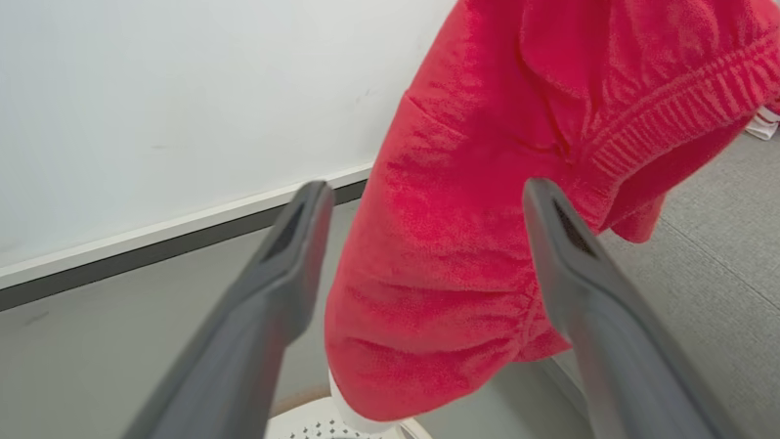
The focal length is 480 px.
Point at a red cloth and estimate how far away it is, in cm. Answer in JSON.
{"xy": [605, 67], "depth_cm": 13.4}
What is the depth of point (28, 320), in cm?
61.7
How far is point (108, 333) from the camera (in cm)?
61.7
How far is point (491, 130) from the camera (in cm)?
15.4
